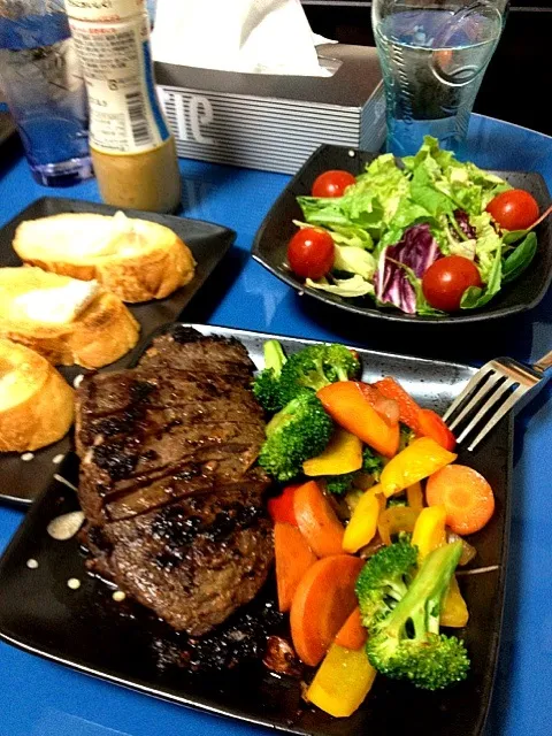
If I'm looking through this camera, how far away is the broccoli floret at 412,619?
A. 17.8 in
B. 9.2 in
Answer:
A
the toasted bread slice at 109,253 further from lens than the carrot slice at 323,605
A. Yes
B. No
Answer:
A
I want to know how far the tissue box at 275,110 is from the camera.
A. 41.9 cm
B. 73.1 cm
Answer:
B
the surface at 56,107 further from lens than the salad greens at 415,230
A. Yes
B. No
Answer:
A
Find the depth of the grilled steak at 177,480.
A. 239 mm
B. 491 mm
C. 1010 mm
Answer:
B
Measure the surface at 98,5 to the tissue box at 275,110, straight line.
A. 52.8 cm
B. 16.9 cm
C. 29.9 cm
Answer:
B
